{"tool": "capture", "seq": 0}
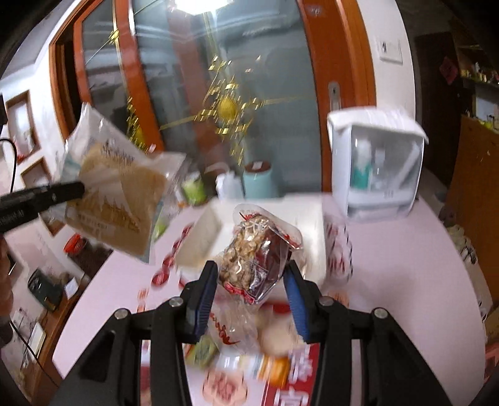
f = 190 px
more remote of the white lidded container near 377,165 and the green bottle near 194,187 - The green bottle
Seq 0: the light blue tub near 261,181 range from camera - 573 millimetres
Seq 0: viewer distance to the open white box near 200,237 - 489 millimetres
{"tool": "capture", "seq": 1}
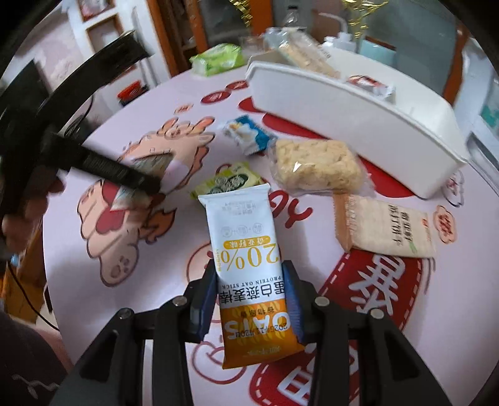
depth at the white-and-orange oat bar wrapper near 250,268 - 109 millimetres
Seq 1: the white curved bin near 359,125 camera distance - 170 millimetres
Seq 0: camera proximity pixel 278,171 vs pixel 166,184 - Pixel 166,184
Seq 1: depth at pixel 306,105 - 202 millimetres
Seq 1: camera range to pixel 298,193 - 186 millimetres
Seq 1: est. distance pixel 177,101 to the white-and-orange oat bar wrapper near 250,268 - 394 millimetres
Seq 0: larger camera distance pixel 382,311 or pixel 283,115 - Pixel 283,115
